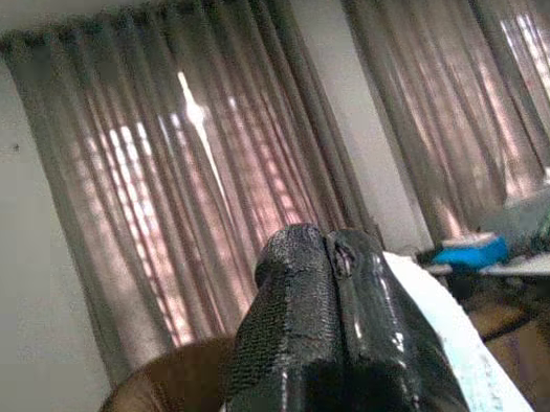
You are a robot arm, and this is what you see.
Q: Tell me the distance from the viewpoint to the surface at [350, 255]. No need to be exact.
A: around 3 in
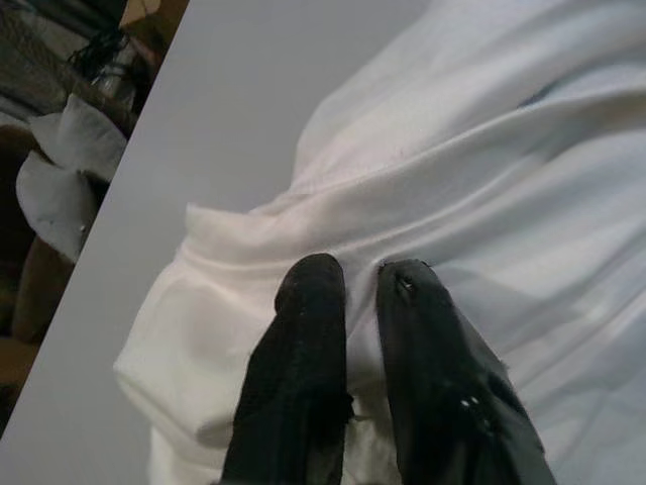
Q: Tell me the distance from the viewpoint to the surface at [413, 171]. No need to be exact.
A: around 4 in
